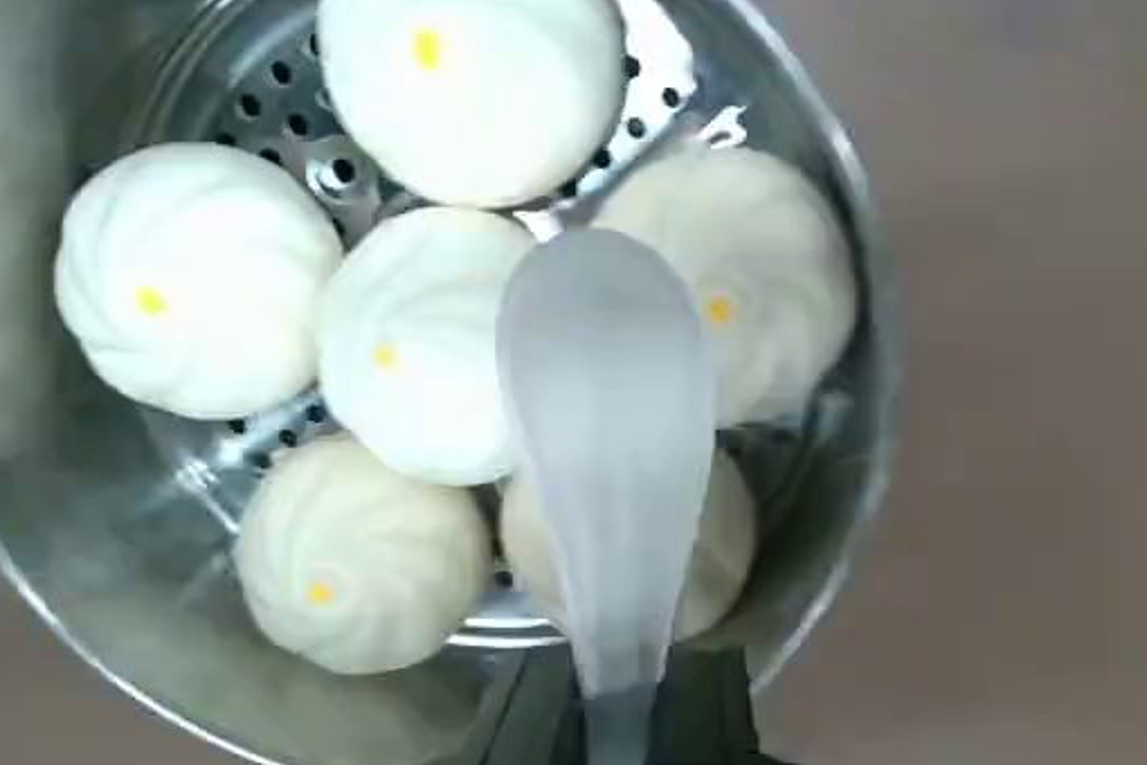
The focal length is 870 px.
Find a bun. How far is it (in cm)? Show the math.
Position in the image: (468, 41)
Edges: (318, 49), (624, 49)
Size in pixels = 624 - 318 = 306 px
Actual size ≈ 7.7 cm
Depth = focal length · actual size / size in pixels = 870 · 7.7 / 306 = 21.9 cm
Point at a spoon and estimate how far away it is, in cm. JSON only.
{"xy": [608, 435], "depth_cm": 14.4}
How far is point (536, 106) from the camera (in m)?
0.214
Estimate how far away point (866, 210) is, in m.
0.189
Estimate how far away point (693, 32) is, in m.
0.247
